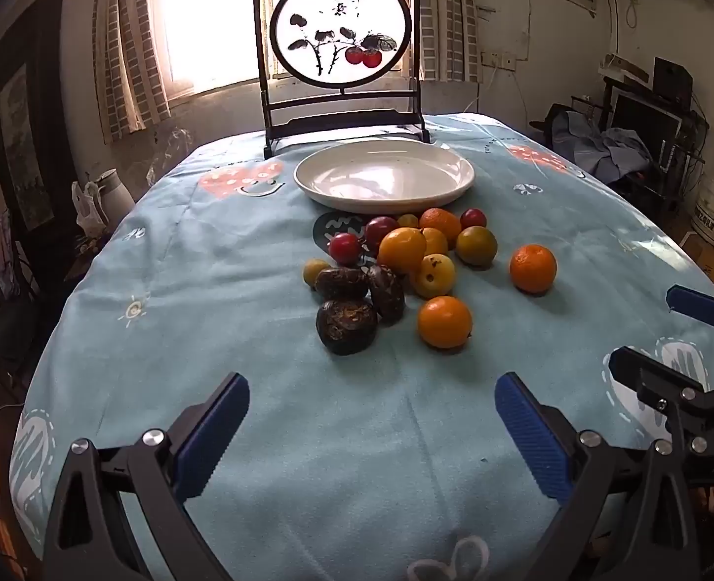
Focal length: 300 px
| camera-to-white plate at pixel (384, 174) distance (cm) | 44 |
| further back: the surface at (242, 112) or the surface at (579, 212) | surface at (242, 112) |
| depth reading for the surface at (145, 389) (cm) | 19 |
